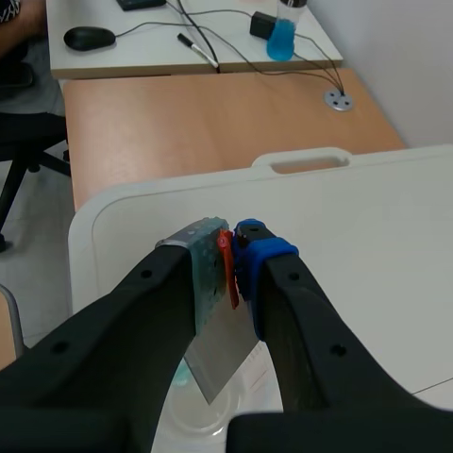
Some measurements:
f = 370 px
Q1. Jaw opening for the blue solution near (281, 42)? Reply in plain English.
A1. Around 2.3 inches across.

